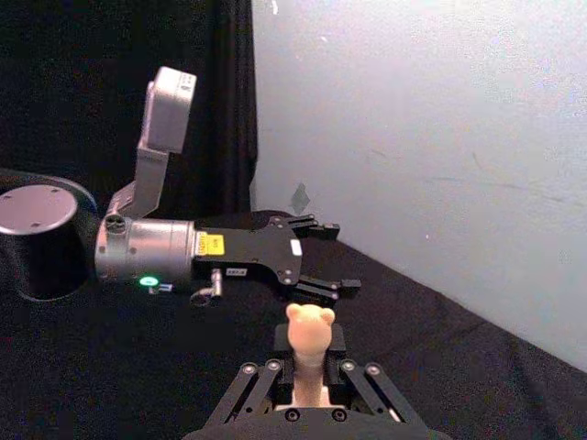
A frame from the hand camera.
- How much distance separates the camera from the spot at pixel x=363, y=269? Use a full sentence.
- The distance from the camera to the spot at pixel x=363, y=269 is 23.5 inches.
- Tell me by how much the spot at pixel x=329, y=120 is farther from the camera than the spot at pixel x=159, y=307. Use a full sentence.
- Relative to the spot at pixel x=159, y=307, the spot at pixel x=329, y=120 is further back by 9.0 inches.
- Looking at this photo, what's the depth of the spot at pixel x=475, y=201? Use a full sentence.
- Seen from the camera, the spot at pixel x=475, y=201 lies at a depth of 18.7 inches.
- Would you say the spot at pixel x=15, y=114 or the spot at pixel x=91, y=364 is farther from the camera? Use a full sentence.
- Between the spot at pixel x=15, y=114 and the spot at pixel x=91, y=364, the object deeper in the scene is the spot at pixel x=15, y=114.
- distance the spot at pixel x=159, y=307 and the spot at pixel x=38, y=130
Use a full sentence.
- Between the spot at pixel x=159, y=307 and the spot at pixel x=38, y=130, the distance is 21.5 inches.
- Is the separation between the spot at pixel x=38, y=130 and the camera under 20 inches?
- No
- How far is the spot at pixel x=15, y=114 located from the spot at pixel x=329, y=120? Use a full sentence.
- A string stretched from the spot at pixel x=15, y=114 to the spot at pixel x=329, y=120 would measure 24.8 inches.
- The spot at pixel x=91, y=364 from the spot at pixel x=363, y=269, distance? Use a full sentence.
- The 3D distance between the spot at pixel x=91, y=364 and the spot at pixel x=363, y=269 comes to 15.9 inches.
